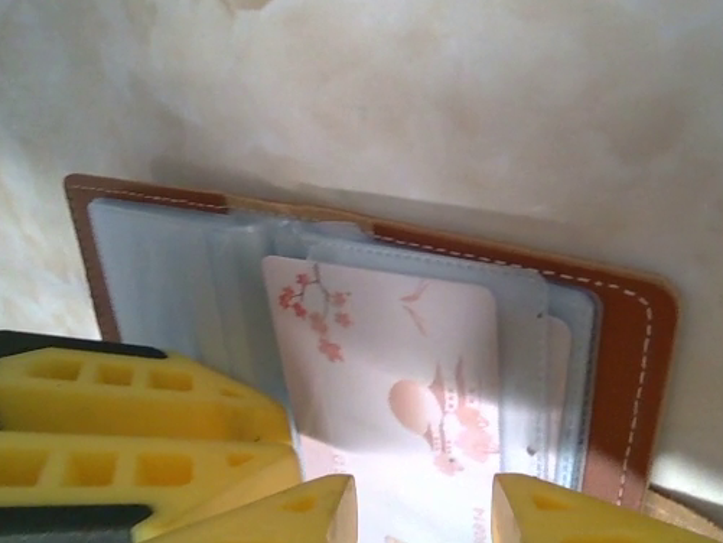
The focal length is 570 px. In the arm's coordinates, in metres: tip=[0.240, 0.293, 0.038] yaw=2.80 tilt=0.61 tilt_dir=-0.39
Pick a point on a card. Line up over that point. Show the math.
Card: pixel (407, 367)
Going straight down, the gripper lands at: (483, 437)
Gap right in the picture ≈ -0.016 m
Gap up in the picture ≈ 0.010 m
Picture right, in the arm's axes = (cos(yaw), sin(yaw)) = (cos(2.80), sin(2.80)) = (-0.942, 0.335)
Picture up, in the arm's axes = (-sin(yaw), cos(yaw)) = (-0.335, -0.942)
Move = gap right × picture right + gap up × picture up = -0.016 × (-0.942, 0.335) + 0.010 × (-0.335, -0.942) = (0.012, -0.015) m
Goal = tip + move = (0.240, 0.293) + (0.012, -0.015) = (0.252, 0.278) m
Distance to move = √(0.012² + (-0.015)²) = 0.019 m
Lined up before the move (within 0.02 m)? 0.019 < 0.02, so yes
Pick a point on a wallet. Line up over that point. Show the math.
Wallet: pixel (631, 367)
Going straight down, the gripper lands at: (483, 437)
Gap right in the picture ≈ 0.023 m
Gap up in the picture ≈ 0.021 m
Picture right, in the arm's axes = (cos(yaw), sin(yaw)) = (cos(2.80), sin(2.80)) = (-0.942, 0.335)
Picture up, in the arm's axes = (-sin(yaw), cos(yaw)) = (-0.335, -0.942)
Move = gap right × picture right + gap up × picture up = 0.023 × (-0.942, 0.335) + 0.021 × (-0.335, -0.942) = (-0.029, -0.012) m
Goal = tip + move = (0.240, 0.293) + (-0.029, -0.012) = (0.211, 0.281) m
Distance to move = √((-0.029)² + (-0.012)²) = 0.031 m
Lined up before the move (within 0.02 m)? 0.031 ≥ 0.02, so no
